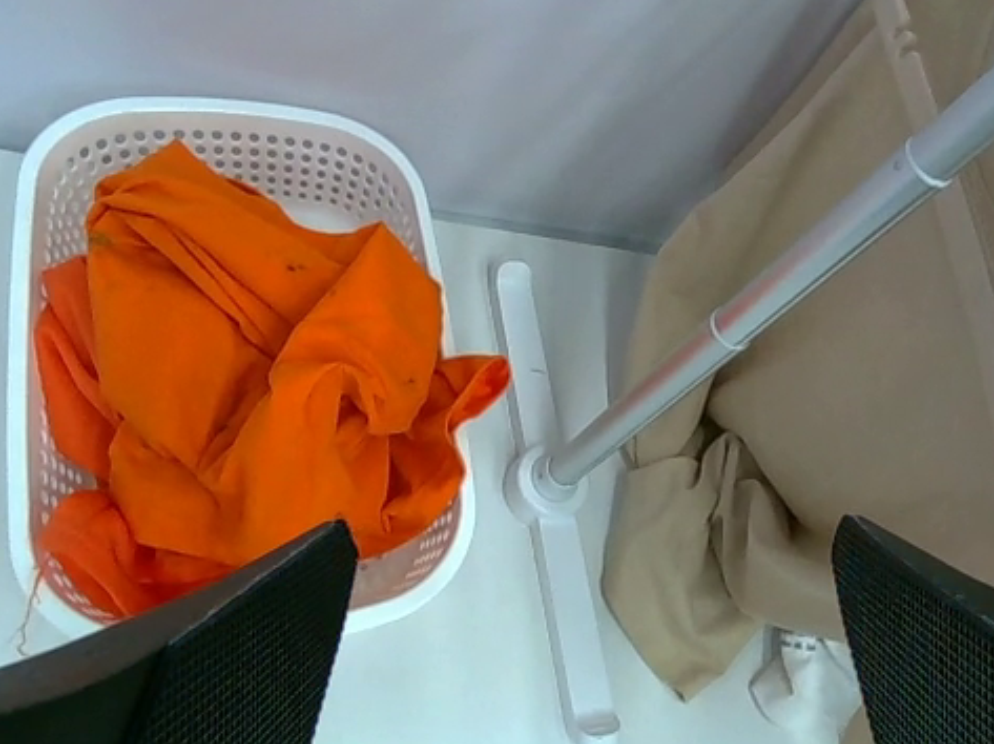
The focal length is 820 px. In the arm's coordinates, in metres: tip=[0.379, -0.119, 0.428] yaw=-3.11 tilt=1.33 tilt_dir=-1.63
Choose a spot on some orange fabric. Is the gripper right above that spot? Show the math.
Orange fabric: pixel (249, 383)
Going straight down, the gripper lands at: (372, 737)
Error right in the image ~ -0.095 m
Error up in the image ~ 0.170 m
Image right, in the arm's axes = (cos(yaw), sin(yaw)) = (cos(-3.11), sin(-3.11)) = (-1.000, -0.032)
Image up, in the arm's axes = (-sin(yaw), cos(yaw)) = (0.032, -1.000)
Move = error right * image right + error up * image up = -0.095 * (-1.000, -0.032) + 0.170 * (0.032, -1.000) = (0.100, -0.167) m
Goal = tip + move = (0.379, -0.119) + (0.100, -0.167) = (0.479, -0.286) m
Length of the move = sqrt(0.100**2 + (-0.167)**2) = 0.195 m
Lined up (within 0.02 m)? 0.195 >= 0.02, so no
